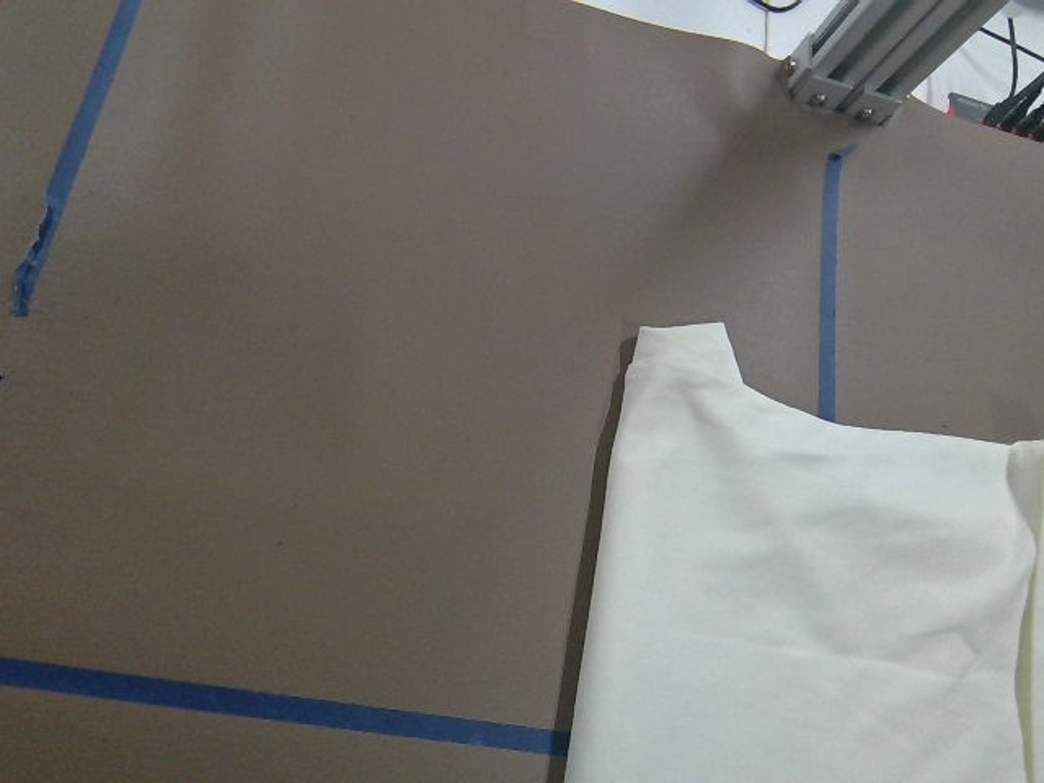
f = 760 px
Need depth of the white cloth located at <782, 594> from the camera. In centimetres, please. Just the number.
37.3
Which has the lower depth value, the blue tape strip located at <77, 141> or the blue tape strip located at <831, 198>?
blue tape strip located at <77, 141>
